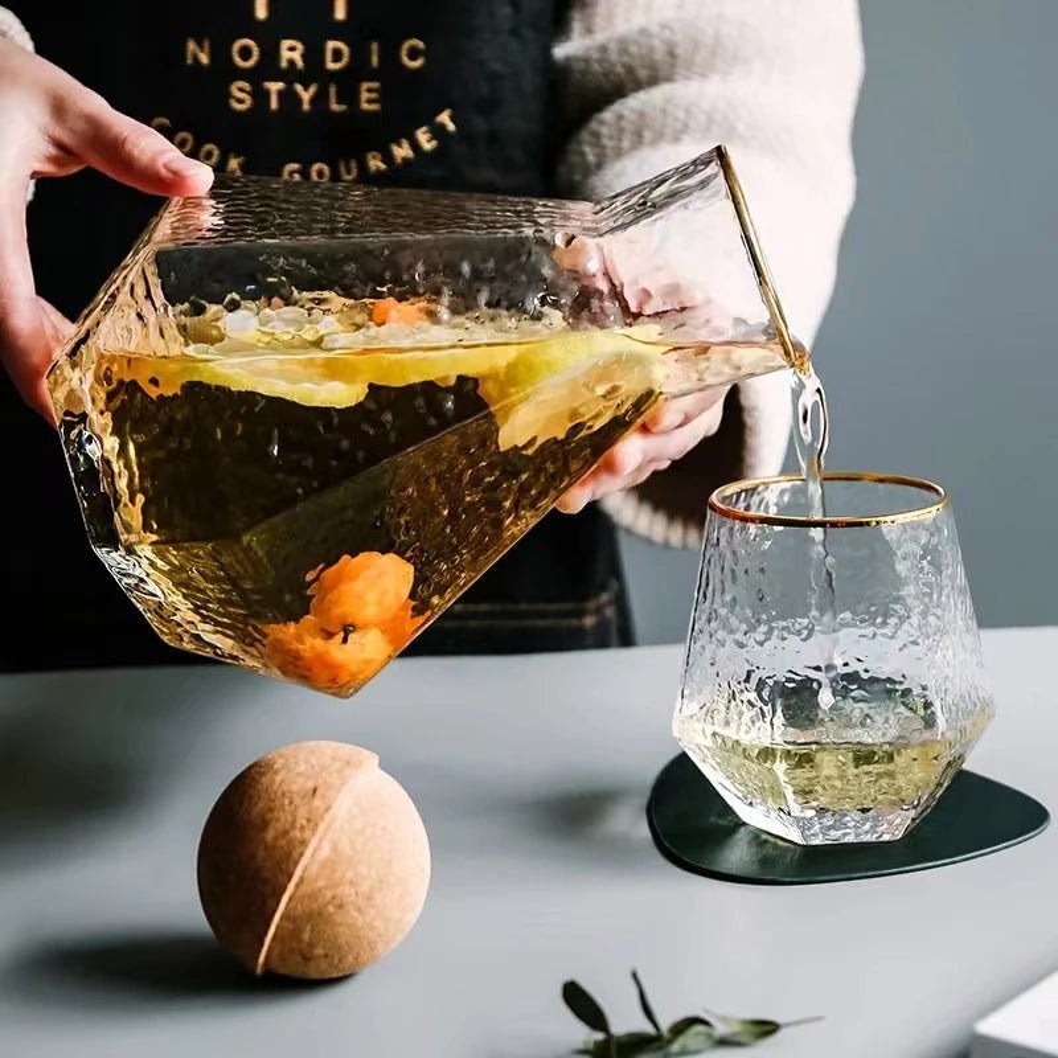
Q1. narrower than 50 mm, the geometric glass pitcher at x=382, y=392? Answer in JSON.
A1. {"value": false}

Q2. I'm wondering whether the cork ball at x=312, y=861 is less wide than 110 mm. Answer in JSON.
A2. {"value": true}

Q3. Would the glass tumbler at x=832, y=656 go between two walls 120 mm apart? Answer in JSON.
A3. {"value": true}

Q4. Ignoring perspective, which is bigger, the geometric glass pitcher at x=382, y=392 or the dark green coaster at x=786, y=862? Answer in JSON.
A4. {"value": "geometric glass pitcher"}

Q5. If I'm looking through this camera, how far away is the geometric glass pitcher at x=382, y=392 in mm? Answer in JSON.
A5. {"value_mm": 664}

